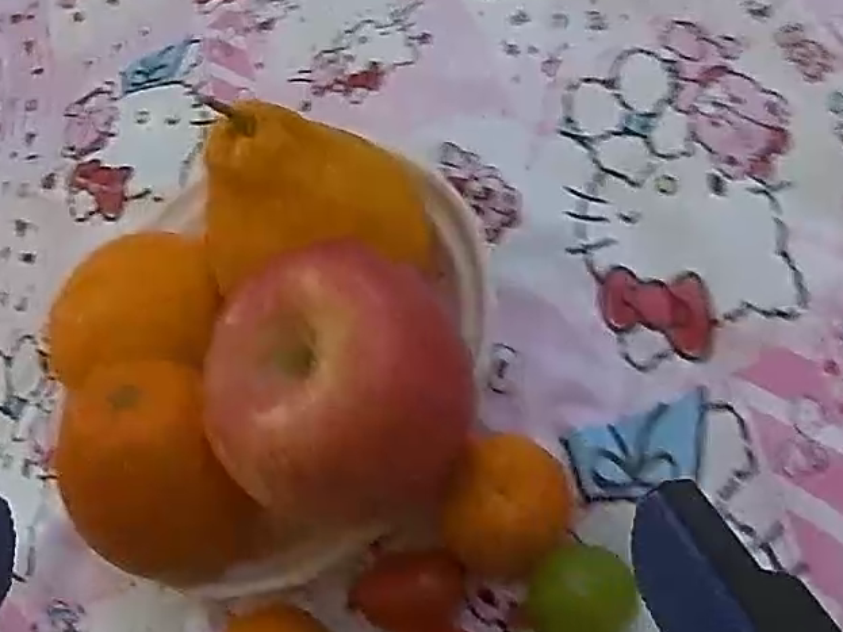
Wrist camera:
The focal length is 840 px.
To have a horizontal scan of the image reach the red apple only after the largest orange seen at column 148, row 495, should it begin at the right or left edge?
Left.
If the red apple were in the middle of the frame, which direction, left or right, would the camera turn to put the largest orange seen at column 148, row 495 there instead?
Left.
